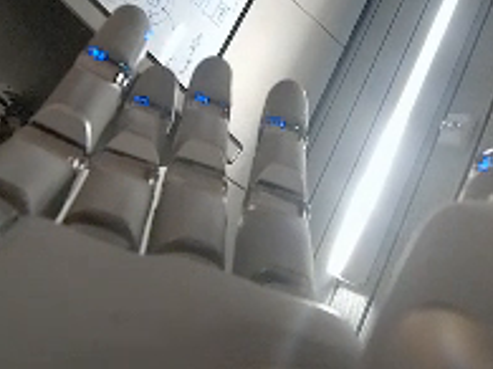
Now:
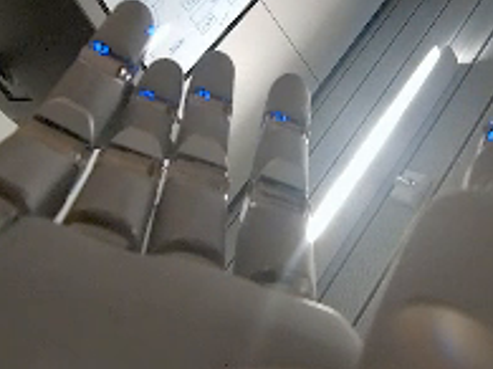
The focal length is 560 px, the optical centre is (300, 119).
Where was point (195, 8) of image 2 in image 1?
[206, 1]
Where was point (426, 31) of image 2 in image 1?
out of view
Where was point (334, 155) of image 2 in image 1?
[373, 115]
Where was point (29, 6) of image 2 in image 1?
[42, 41]
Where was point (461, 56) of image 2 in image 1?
out of view
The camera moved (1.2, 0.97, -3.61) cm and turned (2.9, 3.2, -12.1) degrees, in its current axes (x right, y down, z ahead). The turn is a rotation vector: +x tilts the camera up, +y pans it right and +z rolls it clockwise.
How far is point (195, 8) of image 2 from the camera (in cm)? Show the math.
Match in image 1: (206, 1)
Lens distortion: small, but non-square pixels can throw off triangulation
Depth ≈ 229.1 cm
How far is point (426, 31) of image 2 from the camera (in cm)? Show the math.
Match in image 1: out of view, so can't triangulate
Depth ≈ 282.4 cm
